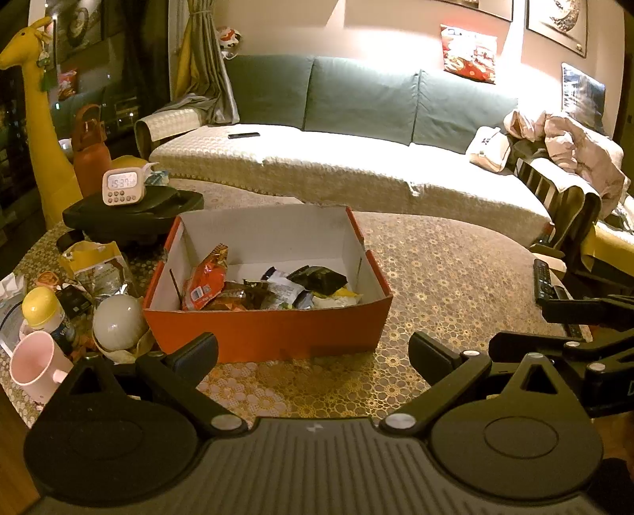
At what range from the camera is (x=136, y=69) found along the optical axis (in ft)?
4.927

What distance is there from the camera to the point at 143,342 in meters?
0.318

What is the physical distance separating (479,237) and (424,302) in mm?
308

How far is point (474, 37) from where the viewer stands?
1.157 metres

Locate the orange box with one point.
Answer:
[270, 329]

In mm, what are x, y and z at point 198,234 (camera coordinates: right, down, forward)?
(-190, -48, 463)

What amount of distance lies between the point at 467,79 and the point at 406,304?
5.177ft

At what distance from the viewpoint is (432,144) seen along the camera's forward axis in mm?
1482

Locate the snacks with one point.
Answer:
[274,289]

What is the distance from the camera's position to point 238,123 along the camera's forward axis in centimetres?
168.5

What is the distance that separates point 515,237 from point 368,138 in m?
0.951

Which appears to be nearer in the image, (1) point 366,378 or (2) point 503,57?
(1) point 366,378

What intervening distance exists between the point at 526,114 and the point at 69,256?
1779 millimetres

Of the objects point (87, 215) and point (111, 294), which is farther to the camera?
point (87, 215)

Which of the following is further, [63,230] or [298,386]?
[63,230]

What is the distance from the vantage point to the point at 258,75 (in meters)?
1.538

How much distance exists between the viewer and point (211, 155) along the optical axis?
1.231 metres

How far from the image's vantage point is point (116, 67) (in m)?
1.746

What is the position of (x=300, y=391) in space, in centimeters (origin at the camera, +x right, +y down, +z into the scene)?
(-1.6, 15.3, 33.4)
